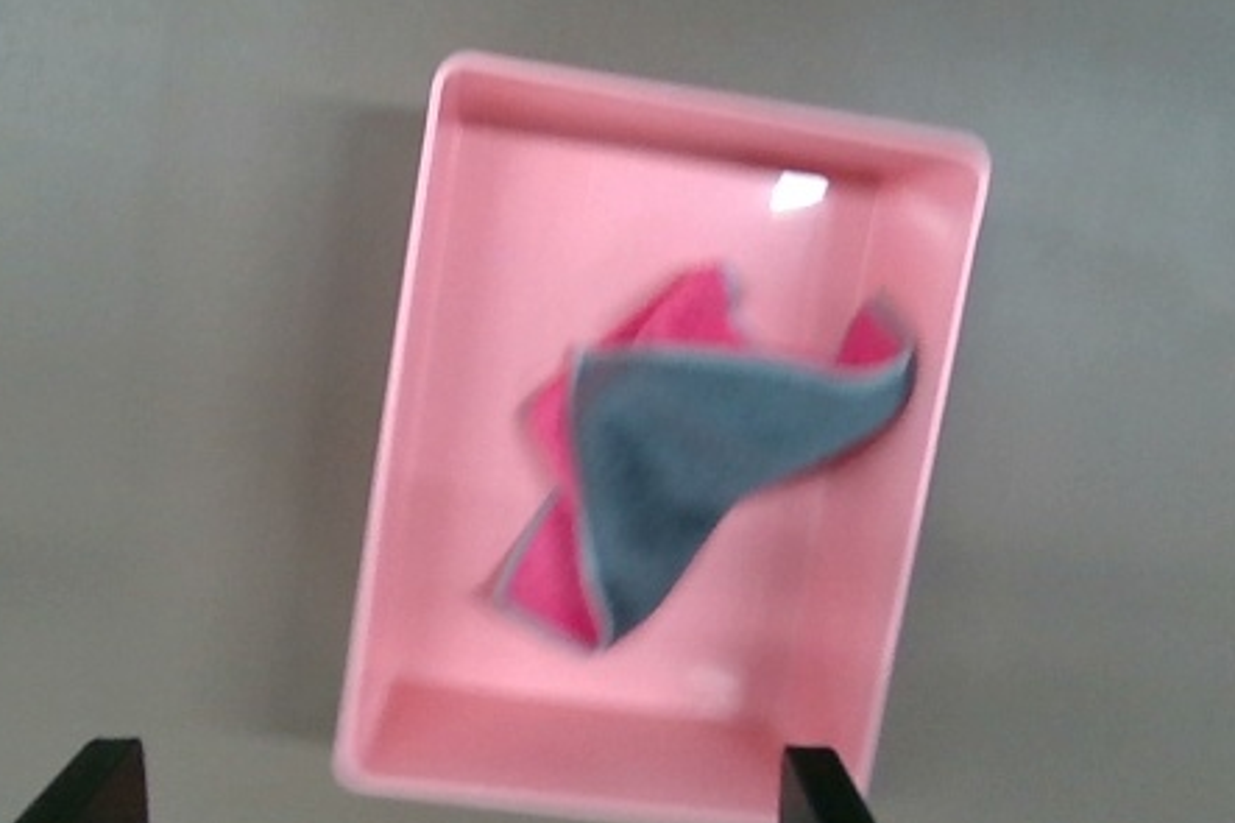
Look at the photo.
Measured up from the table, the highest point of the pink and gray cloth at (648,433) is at 0.062 m.
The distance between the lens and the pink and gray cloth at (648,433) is 0.550 m.
